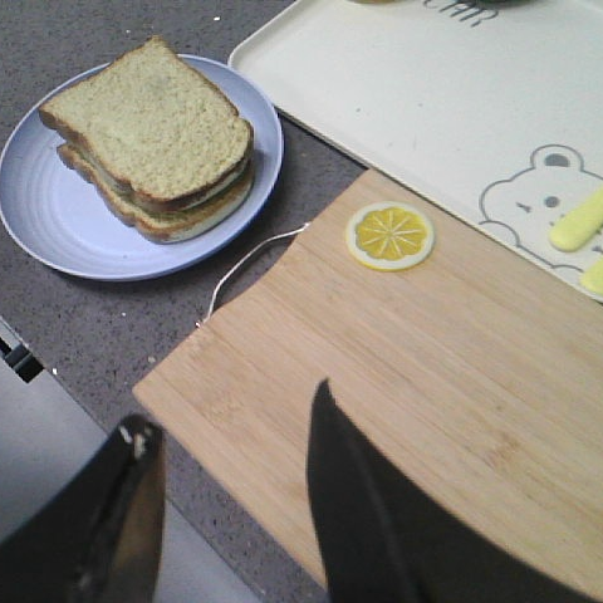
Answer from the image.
Input: Which lateral direction should the sandwich be displaced in so that it is horizontally centred in the frame, the camera remaining stationary?
Output: right
Input: In the wrist camera image, does the lemon need to be moved right or left to be at the sandwich?
Output: left
Input: with the bread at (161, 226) as reference, is the sandwich up or down in the image
Output: up
Input: If someone slid the lemon over to the sandwich, would it travel up or down in the frame?
Output: up
Input: Toward which side of the picture must the bread be pushed to come into line with the gripper?
Output: right
